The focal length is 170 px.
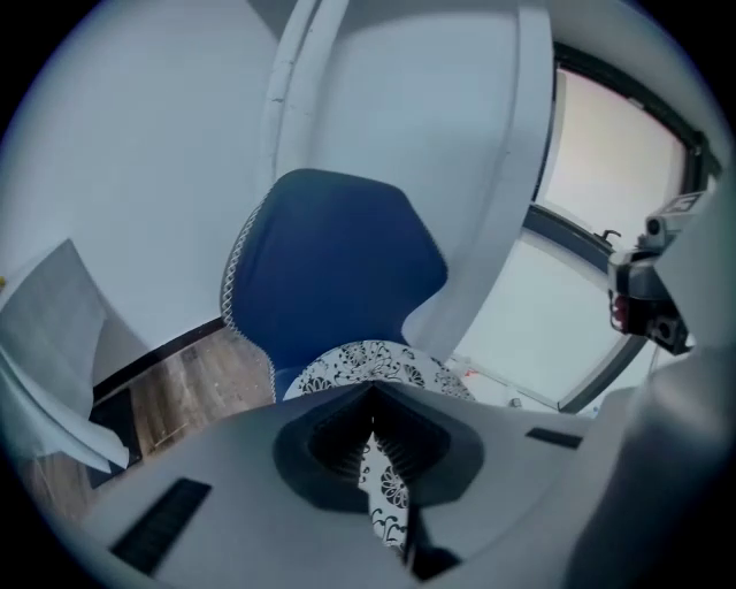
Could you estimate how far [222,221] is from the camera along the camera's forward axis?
68.7cm

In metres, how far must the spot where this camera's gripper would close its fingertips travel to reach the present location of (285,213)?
0.251

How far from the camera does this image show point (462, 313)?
51.9 cm

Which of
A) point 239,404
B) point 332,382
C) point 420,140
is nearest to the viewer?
point 332,382

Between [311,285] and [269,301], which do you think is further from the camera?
[311,285]

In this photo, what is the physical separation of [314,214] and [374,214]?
118 mm

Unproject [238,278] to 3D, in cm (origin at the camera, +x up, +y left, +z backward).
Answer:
(2.1, 17.0, -19.5)

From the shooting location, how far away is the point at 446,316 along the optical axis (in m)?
0.561

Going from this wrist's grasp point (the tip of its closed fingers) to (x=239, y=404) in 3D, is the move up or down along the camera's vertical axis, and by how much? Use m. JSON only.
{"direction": "down", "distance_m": 0.427}

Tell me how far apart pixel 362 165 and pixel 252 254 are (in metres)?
0.530

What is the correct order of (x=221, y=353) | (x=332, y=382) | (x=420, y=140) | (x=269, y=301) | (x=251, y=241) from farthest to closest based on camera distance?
1. (x=221, y=353)
2. (x=420, y=140)
3. (x=332, y=382)
4. (x=269, y=301)
5. (x=251, y=241)

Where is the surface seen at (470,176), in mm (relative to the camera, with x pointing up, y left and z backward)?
(316, -270, -370)

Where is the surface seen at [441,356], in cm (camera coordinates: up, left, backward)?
(-23.6, -27.8, -62.5)

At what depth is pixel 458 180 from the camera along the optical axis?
39.3 cm

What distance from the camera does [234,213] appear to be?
0.715 meters

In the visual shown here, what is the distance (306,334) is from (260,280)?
14.8 centimetres

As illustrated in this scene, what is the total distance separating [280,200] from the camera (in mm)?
223

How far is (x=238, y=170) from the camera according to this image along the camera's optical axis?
0.626 meters

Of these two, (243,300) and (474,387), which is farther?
(474,387)

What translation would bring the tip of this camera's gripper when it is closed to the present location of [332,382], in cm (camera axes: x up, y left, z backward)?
(-12.3, 8.1, -21.4)

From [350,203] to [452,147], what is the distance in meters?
0.362

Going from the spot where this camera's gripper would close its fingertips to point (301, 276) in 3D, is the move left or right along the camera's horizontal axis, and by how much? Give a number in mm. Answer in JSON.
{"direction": "left", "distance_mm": 117}

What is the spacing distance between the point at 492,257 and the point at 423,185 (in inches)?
11.21

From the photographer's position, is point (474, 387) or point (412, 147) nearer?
point (412, 147)

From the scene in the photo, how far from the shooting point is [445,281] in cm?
42.2

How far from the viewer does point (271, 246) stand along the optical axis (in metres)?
0.226

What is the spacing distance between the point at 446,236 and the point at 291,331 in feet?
1.559
